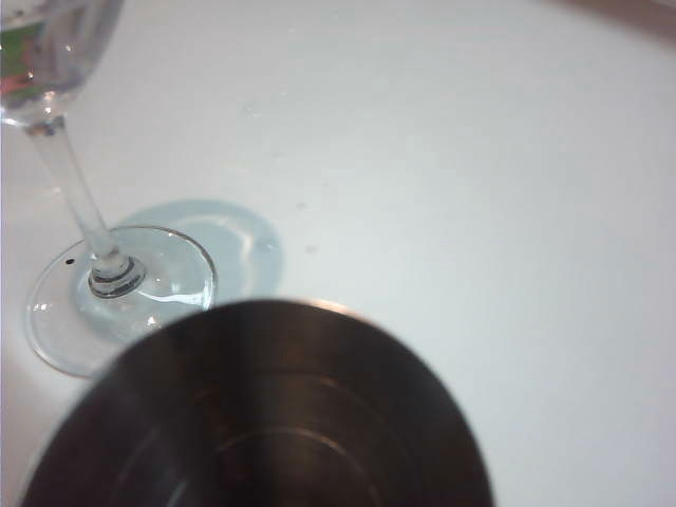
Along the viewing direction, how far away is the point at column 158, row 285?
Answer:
I'd estimate 8 in.
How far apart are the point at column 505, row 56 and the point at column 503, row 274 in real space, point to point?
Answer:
Close to 8 in.
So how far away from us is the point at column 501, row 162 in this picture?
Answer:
It's about 11 in away.
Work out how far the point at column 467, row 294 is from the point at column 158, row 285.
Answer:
Somewhere around 5 in.
